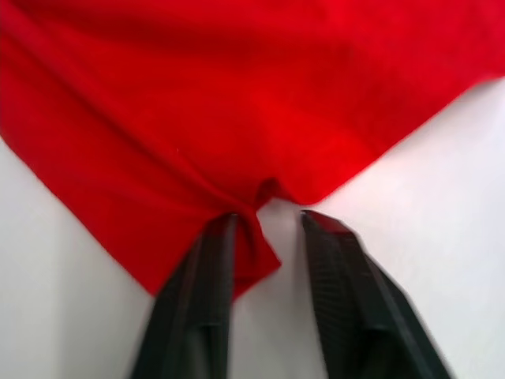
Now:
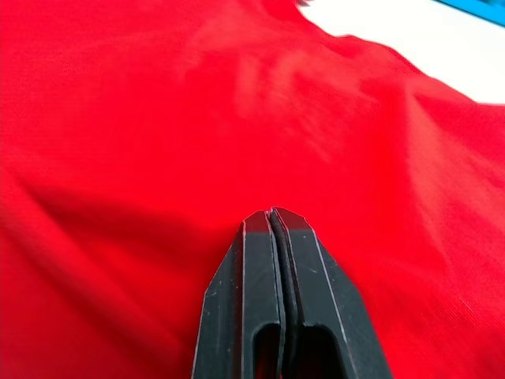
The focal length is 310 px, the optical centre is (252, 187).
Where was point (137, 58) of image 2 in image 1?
out of view
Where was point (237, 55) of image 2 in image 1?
out of view
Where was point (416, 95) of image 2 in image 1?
out of view
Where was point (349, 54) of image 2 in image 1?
out of view
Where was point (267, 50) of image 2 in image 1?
out of view
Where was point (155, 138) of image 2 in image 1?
out of view
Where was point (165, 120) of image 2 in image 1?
out of view
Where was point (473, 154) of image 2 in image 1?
out of view
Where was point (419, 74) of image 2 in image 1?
out of view
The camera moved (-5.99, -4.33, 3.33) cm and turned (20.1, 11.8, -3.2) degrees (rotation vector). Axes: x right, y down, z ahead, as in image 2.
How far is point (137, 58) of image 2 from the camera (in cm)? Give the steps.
In image 1: out of view, so can't triangulate
Depth by eye ≈ 14.9 cm
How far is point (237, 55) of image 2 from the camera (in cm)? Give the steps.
In image 1: out of view, so can't triangulate
Depth by eye ≈ 16.2 cm
